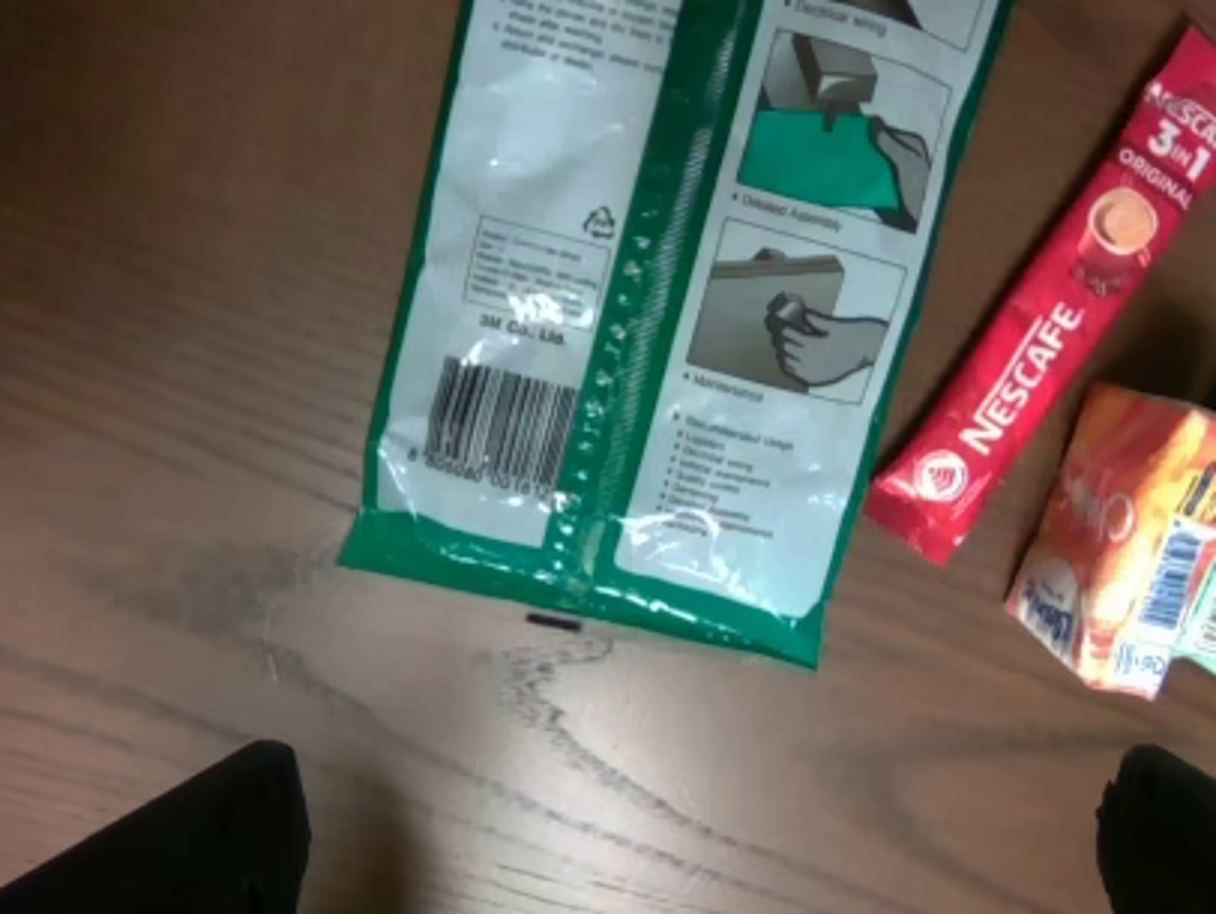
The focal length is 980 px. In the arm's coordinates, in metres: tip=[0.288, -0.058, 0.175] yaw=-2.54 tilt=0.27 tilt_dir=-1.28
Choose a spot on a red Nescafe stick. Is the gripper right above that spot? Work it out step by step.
Red Nescafe stick: at (1205, 106)
Spot straight below the gripper: (641, 452)
Gap right in the picture ≈ 0.150 m
Gap up in the picture ≈ 0.093 m
Picture right, in the arm's axes = (cos(yaw), sin(yaw)) = (cos(-2.54), sin(-2.54)) = (-0.824, -0.566)
Picture up, in the arm's axes = (-sin(yaw), cos(yaw)) = (0.566, -0.824)
Move = gap right × picture right + gap up × picture up = 0.150 × (-0.824, -0.566) + 0.093 × (0.566, -0.824) = (-0.071, -0.162) m
Target = tip + move = (0.288, -0.058) + (-0.071, -0.162) = (0.217, -0.220) m
Distance to move = √((-0.071)² + (-0.162)²) = 0.177 m
Lined up (within 0.02 m)? 0.177 ≥ 0.02, so no
